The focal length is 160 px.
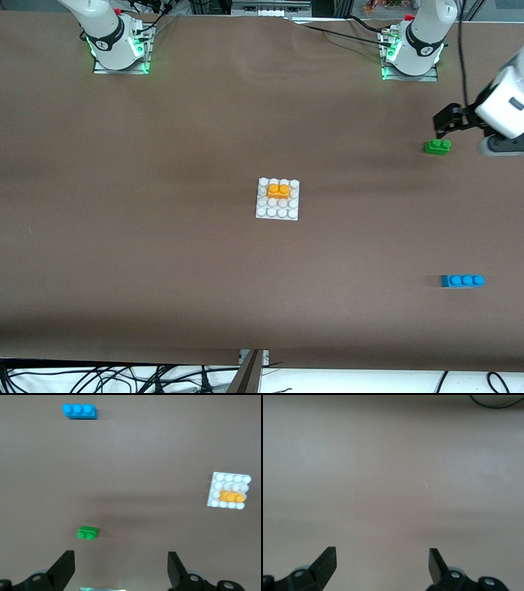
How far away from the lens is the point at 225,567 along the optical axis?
0.642 m

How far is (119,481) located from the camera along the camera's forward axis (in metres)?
0.571

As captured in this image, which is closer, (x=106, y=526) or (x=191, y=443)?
(x=191, y=443)

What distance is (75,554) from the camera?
0.637 metres

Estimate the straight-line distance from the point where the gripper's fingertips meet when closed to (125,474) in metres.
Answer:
0.423

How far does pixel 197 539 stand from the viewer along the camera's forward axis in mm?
617

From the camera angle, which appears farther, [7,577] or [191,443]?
[7,577]

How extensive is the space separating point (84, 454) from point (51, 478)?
0.151 metres

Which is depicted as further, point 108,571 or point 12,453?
point 108,571

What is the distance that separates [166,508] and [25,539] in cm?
56.6

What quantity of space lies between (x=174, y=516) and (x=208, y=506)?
133mm

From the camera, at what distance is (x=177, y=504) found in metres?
0.588

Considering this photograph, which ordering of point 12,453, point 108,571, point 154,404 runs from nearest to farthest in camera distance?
point 154,404 < point 12,453 < point 108,571

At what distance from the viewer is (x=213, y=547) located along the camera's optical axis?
623 mm

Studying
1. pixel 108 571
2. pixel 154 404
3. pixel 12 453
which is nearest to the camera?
pixel 154 404

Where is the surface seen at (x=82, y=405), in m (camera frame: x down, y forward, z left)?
(-0.276, 0.484, 0.152)

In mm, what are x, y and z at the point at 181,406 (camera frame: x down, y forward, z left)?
(-289, 515, -164)

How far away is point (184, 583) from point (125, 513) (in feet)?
1.639

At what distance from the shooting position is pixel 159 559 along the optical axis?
637mm

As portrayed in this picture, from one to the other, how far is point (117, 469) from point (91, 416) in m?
0.188

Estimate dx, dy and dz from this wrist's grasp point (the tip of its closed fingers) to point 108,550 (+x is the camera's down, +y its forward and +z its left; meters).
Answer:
(0.160, 0.467, 0.082)

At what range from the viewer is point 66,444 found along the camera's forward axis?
0.546m

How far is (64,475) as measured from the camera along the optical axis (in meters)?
0.569

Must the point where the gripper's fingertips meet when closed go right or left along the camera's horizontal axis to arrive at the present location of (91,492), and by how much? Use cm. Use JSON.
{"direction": "left", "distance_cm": 13.7}

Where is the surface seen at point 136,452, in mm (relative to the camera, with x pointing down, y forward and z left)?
(-147, 548, -15)

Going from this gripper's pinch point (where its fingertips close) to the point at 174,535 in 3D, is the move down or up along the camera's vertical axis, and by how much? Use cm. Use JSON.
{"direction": "down", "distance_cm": 9.5}

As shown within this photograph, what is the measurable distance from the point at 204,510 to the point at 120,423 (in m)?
0.434
